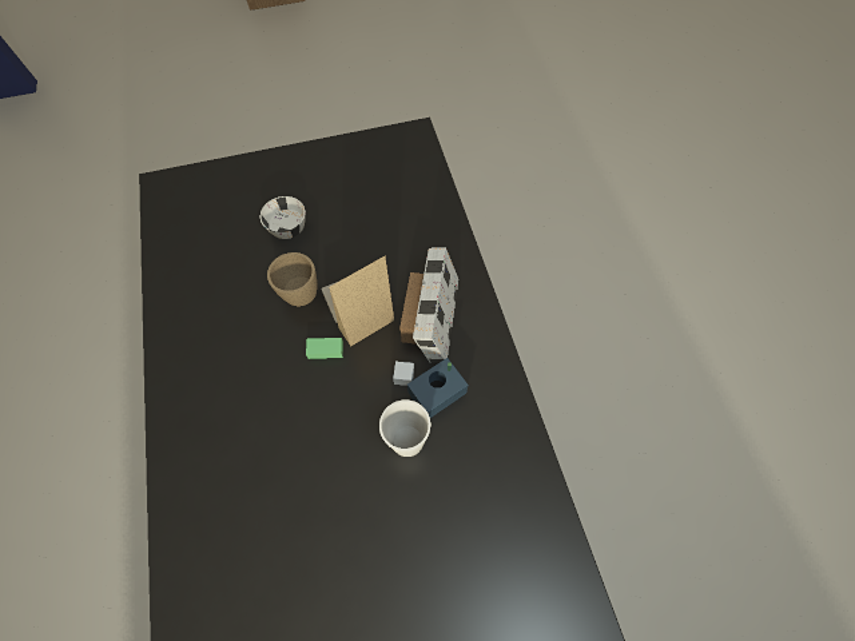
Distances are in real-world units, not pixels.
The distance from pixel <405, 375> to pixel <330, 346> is 14.1 centimeters.
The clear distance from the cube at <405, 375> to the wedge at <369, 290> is 7.8 centimeters.
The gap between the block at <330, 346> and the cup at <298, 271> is 7.1 centimeters.
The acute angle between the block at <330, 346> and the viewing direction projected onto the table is 88 degrees.
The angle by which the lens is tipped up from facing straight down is 26 degrees.
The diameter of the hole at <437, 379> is 2.8 centimeters.
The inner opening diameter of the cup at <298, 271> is 7.2 centimeters.
